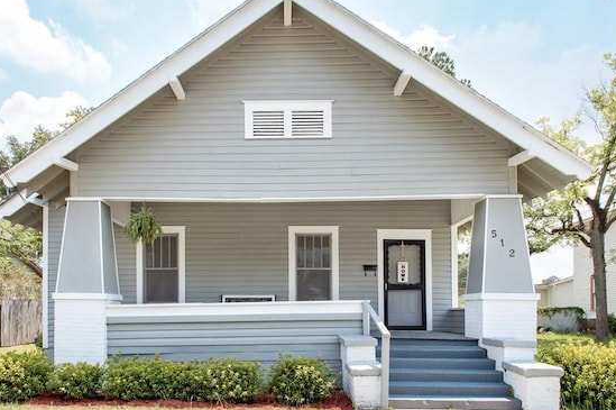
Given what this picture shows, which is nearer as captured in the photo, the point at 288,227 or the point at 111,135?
the point at 111,135

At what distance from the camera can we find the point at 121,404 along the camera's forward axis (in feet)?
22.7

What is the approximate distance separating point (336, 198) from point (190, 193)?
7.11 ft

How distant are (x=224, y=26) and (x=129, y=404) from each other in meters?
5.28

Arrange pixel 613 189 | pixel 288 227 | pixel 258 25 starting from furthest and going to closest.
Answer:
pixel 613 189
pixel 288 227
pixel 258 25

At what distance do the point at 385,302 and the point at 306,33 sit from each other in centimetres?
515

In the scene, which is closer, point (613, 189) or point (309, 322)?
point (309, 322)

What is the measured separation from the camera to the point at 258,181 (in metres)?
8.16

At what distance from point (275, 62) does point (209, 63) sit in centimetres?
101

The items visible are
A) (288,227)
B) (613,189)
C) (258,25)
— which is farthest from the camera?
(613,189)

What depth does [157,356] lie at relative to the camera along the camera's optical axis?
7.59 m

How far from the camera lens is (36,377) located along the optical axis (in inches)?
284

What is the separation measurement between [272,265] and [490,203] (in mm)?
4178

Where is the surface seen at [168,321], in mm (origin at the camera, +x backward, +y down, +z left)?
(-7966, 1707, 2036)

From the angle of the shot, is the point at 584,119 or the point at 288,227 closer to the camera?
the point at 288,227

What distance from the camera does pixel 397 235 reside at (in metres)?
10.5

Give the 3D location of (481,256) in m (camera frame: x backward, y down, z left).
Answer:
(-8.16, 0.77, -2.58)

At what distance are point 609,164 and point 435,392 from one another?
42.1ft

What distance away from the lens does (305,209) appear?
34.2ft

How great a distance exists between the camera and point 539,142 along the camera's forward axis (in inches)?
306

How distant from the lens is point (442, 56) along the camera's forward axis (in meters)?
18.6

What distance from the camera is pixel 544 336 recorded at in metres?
19.0

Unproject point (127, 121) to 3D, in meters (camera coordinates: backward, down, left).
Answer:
(-8.19, -1.25, 2.71)
